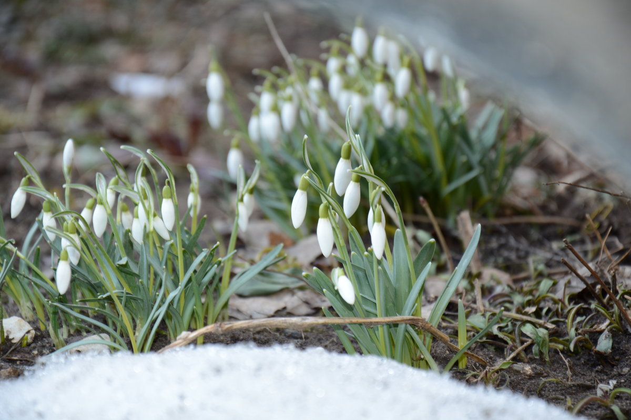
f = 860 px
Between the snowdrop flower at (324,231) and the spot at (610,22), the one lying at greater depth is the snowdrop flower at (324,231).
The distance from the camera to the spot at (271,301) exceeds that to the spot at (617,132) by eighteen centimetres.
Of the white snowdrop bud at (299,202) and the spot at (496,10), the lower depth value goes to the spot at (496,10).
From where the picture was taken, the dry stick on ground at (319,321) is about thirty-seven centimetres away.
